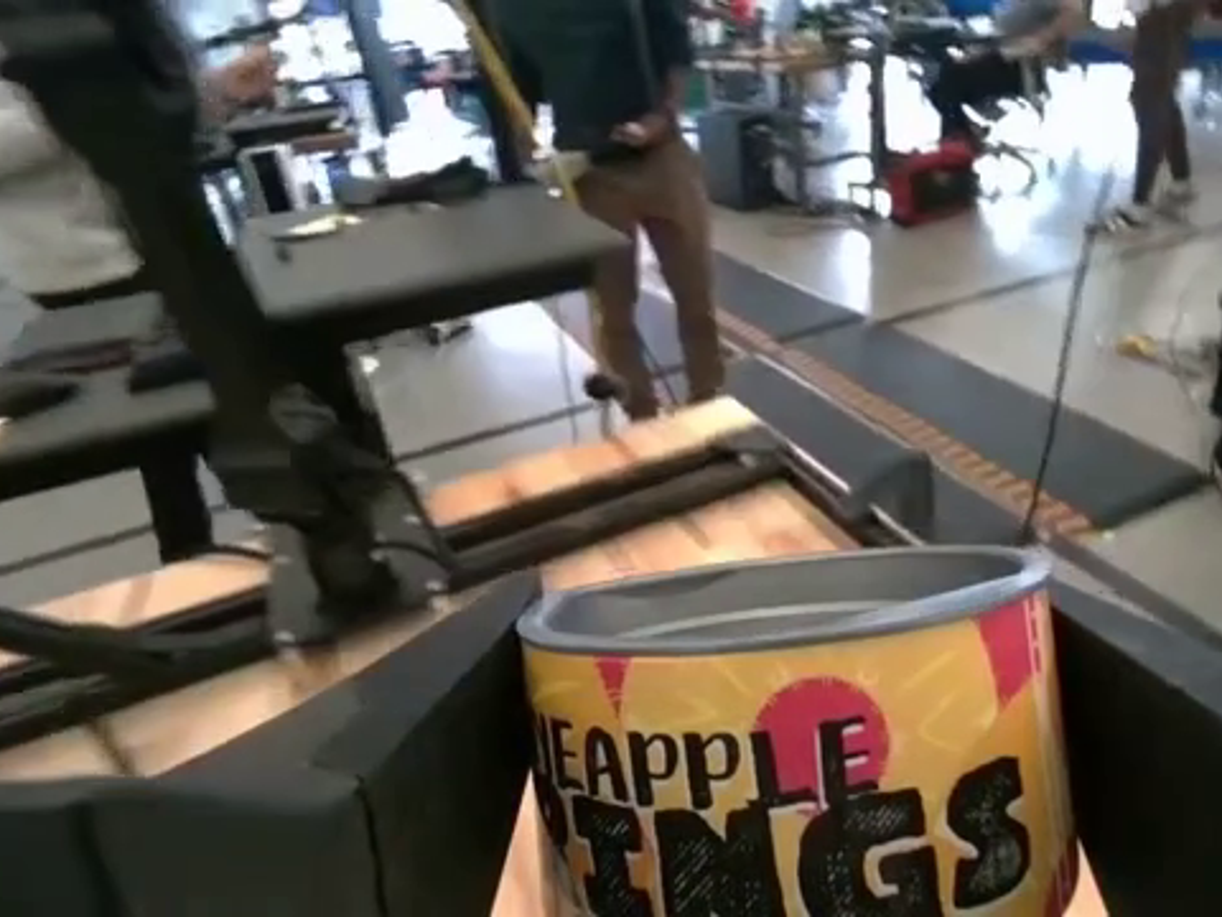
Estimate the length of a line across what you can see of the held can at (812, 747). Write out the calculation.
Physical size ≈ 5.2 cm
Opposite edges: (535, 775), (1059, 723)
Size in pixels = √((1059 - 535)² + (775 - 723)²) = 527 px
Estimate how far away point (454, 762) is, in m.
0.074
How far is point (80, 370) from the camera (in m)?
1.004
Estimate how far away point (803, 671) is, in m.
0.071
